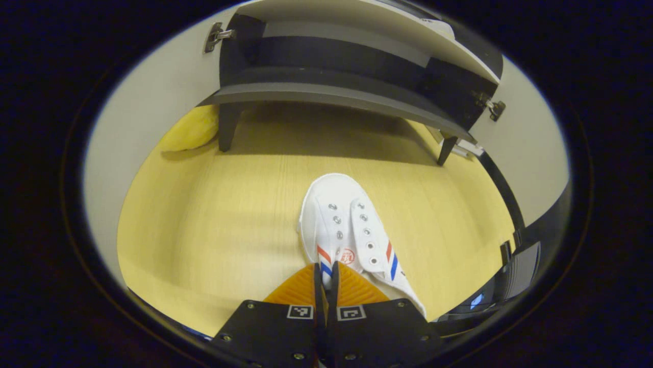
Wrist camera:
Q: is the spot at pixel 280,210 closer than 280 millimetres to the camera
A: yes
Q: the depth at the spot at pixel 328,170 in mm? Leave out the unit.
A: 252
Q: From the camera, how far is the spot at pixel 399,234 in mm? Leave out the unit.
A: 201
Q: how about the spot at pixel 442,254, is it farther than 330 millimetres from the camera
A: no
